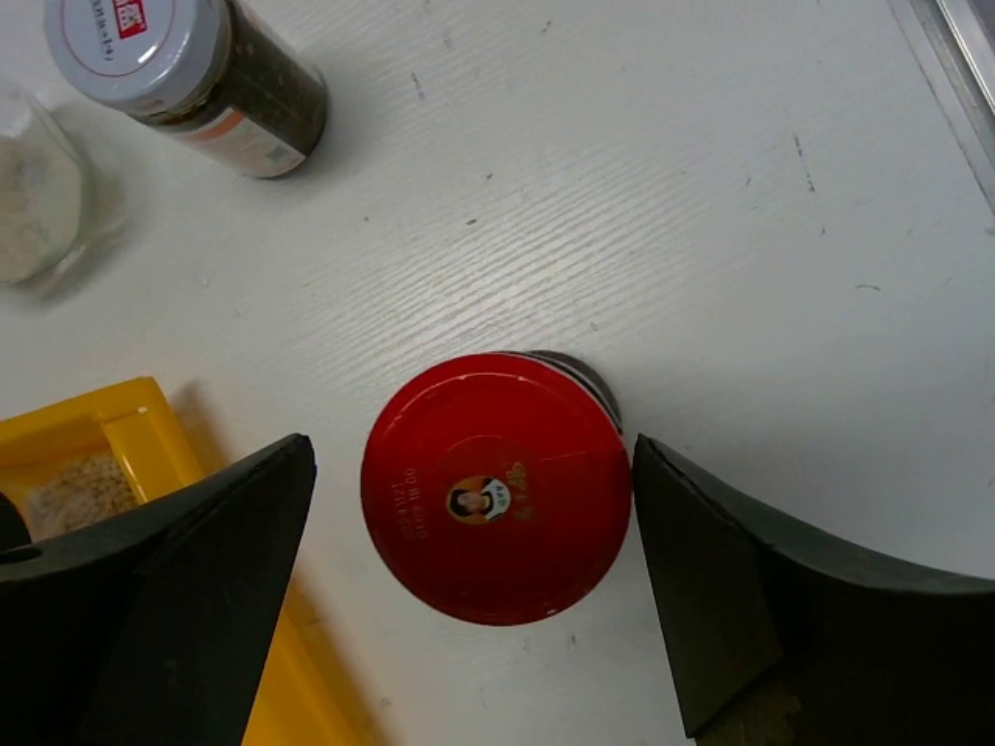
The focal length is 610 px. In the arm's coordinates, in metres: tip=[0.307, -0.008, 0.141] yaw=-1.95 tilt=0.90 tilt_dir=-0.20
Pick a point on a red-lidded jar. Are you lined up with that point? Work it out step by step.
Red-lidded jar: at (495, 462)
Where the gripper would land if lowered vertically: (472, 449)
Offset right in the image ≈ 0.006 m
Offset up in the image ≈ -0.003 m
Image right, in the arm's axes = (cos(yaw), sin(yaw)) = (cos(-1.95), sin(-1.95)) = (-0.370, -0.929)
Image up, in the arm's axes = (-sin(yaw), cos(yaw)) = (0.929, -0.370)
Move = offset right * image right + offset up * image up = 0.006 * (-0.370, -0.929) + (-0.003) * (0.929, -0.370) = (-0.005, -0.004) m
Goal = tip + move = (0.307, -0.008) + (-0.005, -0.004) = (0.302, -0.012) m
Distance to move = sqrt((-0.005)^2 + (-0.004)^2) = 0.006 m
Lined up (within 0.02 m)? 0.006 < 0.02, so yes
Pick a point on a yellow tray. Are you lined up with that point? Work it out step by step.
Yellow tray: at (129, 418)
Where the gripper would land if lowered vertically: (472, 449)
Offset right in the image ≈ -0.182 m
Offset up in the image ≈ -0.003 m
Image right, in the arm's axes = (cos(yaw), sin(yaw)) = (cos(-1.95), sin(-1.95)) = (-0.370, -0.929)
Image up, in the arm's axes = (-sin(yaw), cos(yaw)) = (0.929, -0.370)
Move = offset right * image right + offset up * image up = -0.182 * (-0.370, -0.929) + (-0.003) * (0.929, -0.370) = (0.065, 0.170) m
Goal = tip + move = (0.307, -0.008) + (0.065, 0.170) = (0.372, 0.162) m
Distance to move = sqrt(0.065^2 + 0.170^2) = 0.182 m
Lined up (within 0.02 m)? 0.182 >= 0.02, so no
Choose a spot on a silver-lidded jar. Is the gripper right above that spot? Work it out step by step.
Silver-lidded jar: at (195, 69)
Where the gripper would land if lowered vertically: (472, 449)
Offset right in the image ≈ -0.110 m
Offset up in the image ≈ 0.123 m
Image right, in the arm's axes = (cos(yaw), sin(yaw)) = (cos(-1.95), sin(-1.95)) = (-0.370, -0.929)
Image up, in the arm's axes = (-sin(yaw), cos(yaw)) = (0.929, -0.370)
Move = offset right * image right + offset up * image up = -0.110 * (-0.370, -0.929) + 0.123 * (0.929, -0.370) = (0.155, 0.057) m
Goal = tip + move = (0.307, -0.008) + (0.155, 0.057) = (0.462, 0.049) m
Distance to move = sqrt(0.155^2 + 0.057^2) = 0.165 m
Lined up (within 0.02 m)? 0.165 >= 0.02, so no
